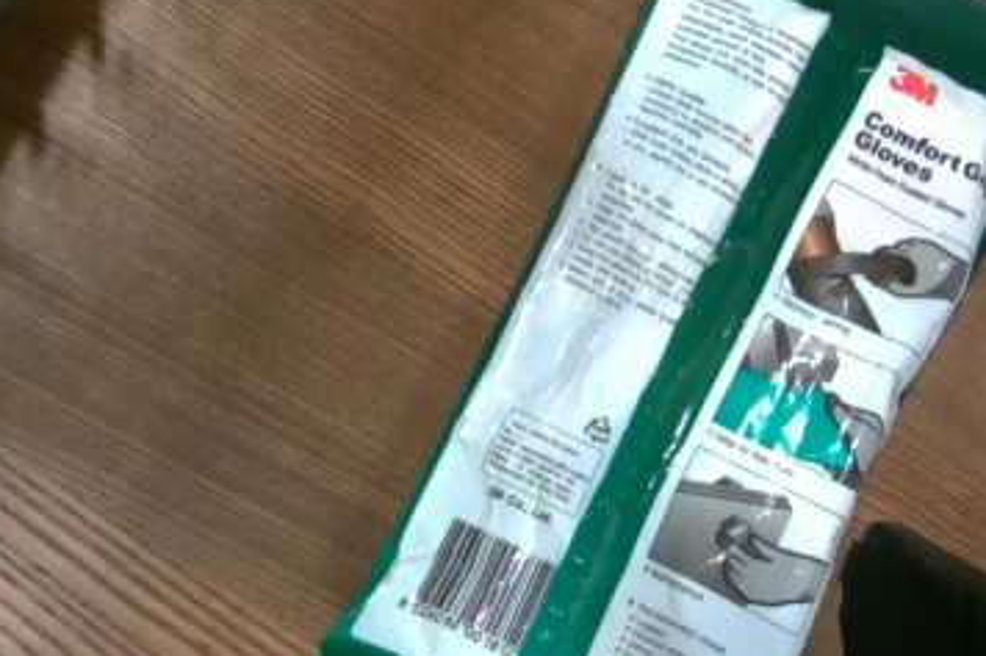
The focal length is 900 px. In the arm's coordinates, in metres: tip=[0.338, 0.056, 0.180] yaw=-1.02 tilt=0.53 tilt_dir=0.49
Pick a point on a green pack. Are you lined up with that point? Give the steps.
Green pack: at (577, 621)
Spot straight below the gripper: (351, 413)
Offset right in the image ≈ 0.069 m
Offset up in the image ≈ -0.061 m
Image right, in the arm's axes = (cos(yaw), sin(yaw)) = (cos(-1.02), sin(-1.02)) = (0.523, -0.852)
Image up, in the arm's axes = (-sin(yaw), cos(yaw)) = (0.852, 0.523)
Move = offset right * image right + offset up * image up = 0.069 * (0.523, -0.852) + (-0.061) * (0.852, 0.523) = (-0.016, -0.091) m
Target = tip + move = (0.338, 0.056) + (-0.016, -0.091) = (0.322, -0.035) m
Distance to move = sqrt((-0.016)^2 + (-0.091)^2) = 0.092 m
Lined up (within 0.02 m)? 0.092 >= 0.02, so no
